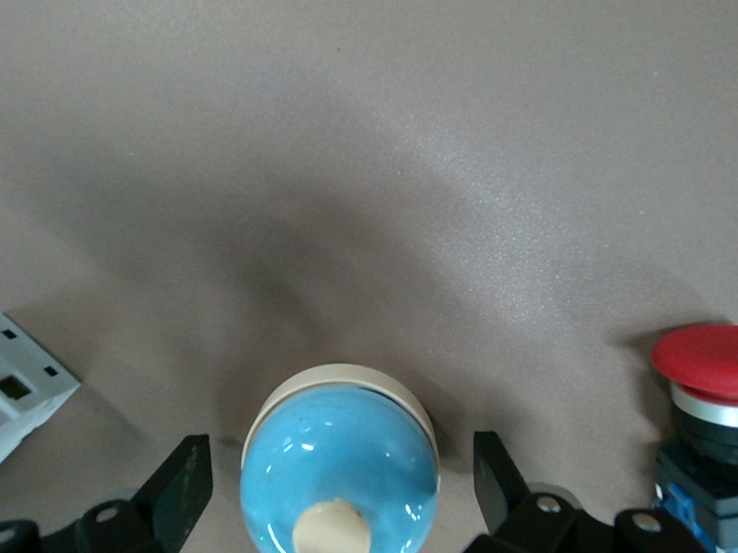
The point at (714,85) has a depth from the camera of 5.2 inches.
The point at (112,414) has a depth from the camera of 5.9 inches.
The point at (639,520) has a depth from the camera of 3.8 inches.
